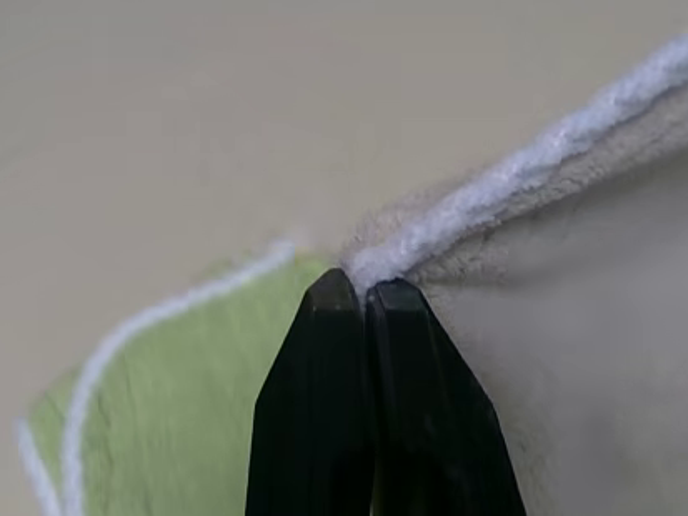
Looking through the camera, the spot at pixel 342,42 is about 404 mm away.
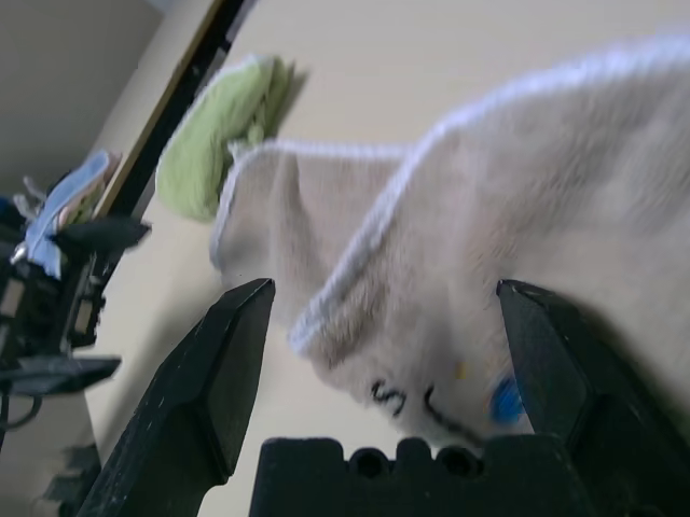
Looking through the camera, the spot at pixel 506,448 is about 67 mm away.
